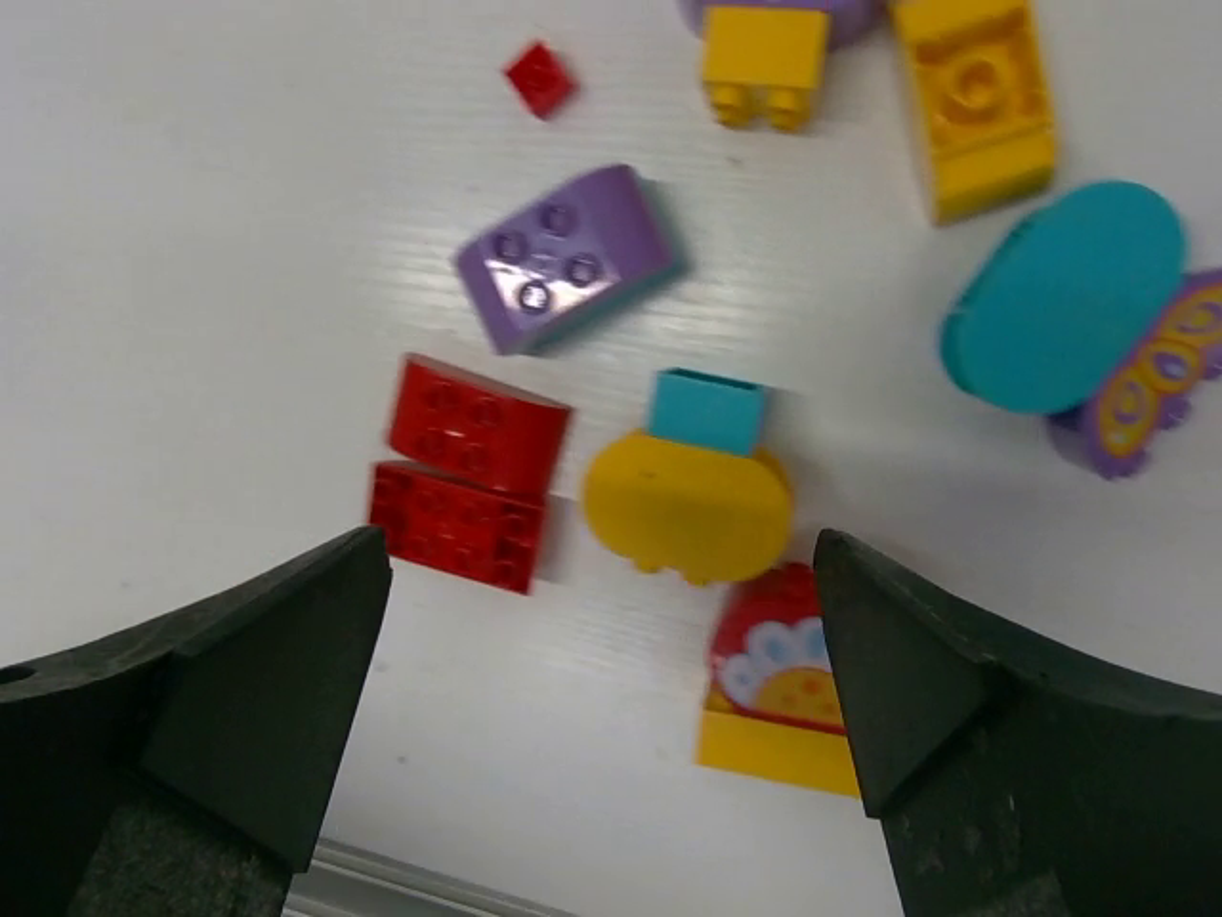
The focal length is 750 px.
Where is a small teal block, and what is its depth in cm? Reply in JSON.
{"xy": [707, 411], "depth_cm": 21.5}
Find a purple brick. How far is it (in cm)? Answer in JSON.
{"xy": [568, 253], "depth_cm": 21.0}
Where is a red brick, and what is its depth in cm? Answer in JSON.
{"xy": [468, 470], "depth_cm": 24.6}
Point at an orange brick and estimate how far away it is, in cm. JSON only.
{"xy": [976, 92], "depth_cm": 20.0}
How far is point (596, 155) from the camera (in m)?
0.241
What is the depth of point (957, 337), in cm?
19.9
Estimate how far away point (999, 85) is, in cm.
19.6
